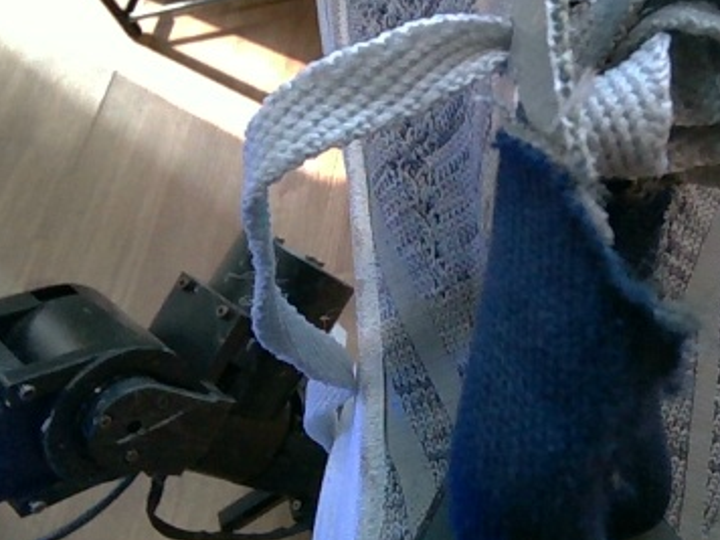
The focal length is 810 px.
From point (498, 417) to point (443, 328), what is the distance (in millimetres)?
51

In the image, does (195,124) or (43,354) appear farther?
(195,124)

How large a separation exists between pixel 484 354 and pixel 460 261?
0.162 ft

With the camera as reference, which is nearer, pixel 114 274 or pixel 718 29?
pixel 718 29

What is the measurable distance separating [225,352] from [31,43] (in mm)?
856

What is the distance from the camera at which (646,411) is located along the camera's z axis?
6.3 cm

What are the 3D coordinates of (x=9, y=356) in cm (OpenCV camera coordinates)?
(-13.5, 3.4, 33.4)

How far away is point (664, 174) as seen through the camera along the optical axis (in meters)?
0.067

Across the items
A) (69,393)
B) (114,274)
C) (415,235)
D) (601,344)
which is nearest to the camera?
(601,344)

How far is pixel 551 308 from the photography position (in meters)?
0.062

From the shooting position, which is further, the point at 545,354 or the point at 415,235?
the point at 415,235

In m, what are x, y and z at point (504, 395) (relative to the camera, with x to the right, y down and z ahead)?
(0.012, 0.010, 0.064)

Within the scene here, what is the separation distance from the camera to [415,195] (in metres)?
0.120

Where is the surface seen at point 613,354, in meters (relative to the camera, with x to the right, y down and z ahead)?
(0.020, 0.007, 0.060)

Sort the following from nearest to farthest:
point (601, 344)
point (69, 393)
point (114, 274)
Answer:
point (601, 344) < point (69, 393) < point (114, 274)

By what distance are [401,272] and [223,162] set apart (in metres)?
0.748

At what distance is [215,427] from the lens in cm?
37.1

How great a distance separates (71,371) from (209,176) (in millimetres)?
529

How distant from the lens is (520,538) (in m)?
0.061

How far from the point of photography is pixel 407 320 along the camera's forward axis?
118 mm

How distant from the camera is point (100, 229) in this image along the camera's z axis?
33.77 inches

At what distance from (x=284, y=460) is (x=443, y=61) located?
373 millimetres

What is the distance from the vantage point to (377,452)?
11.3 cm
